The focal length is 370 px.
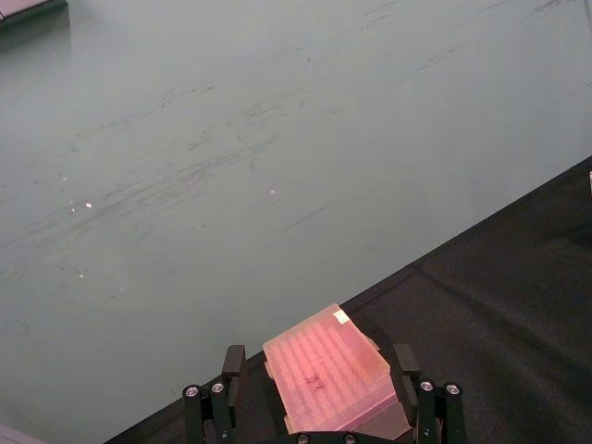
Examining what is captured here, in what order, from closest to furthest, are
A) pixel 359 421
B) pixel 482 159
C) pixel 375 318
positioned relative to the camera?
pixel 359 421 < pixel 375 318 < pixel 482 159

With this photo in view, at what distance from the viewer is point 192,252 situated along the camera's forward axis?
0.70 m

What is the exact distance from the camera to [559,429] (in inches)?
8.54

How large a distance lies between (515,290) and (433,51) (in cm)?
61.8

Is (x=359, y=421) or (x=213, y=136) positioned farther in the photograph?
(x=213, y=136)

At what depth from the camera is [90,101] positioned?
23.42 inches

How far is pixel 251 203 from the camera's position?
719 millimetres

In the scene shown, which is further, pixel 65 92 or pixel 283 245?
pixel 283 245

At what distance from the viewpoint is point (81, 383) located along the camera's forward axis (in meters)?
0.68

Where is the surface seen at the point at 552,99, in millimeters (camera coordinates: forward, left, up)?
(912, -644, 297)

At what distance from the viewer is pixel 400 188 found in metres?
0.83

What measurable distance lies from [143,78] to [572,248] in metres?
0.65

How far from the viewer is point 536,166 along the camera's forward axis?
95.3 cm

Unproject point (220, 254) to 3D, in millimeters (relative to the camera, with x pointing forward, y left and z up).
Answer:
(719, 152, -75)

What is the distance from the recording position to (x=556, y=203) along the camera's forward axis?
1.408ft

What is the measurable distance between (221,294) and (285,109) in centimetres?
38.7

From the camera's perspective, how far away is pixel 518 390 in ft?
0.81

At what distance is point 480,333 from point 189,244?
1.745ft

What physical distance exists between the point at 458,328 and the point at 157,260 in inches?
21.31

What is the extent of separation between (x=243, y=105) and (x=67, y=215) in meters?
0.36

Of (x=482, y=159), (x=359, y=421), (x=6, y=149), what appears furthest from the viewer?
(x=482, y=159)

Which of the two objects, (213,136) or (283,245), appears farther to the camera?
(283,245)

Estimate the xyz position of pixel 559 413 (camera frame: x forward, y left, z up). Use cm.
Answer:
(22.5, -16.3, -12.3)
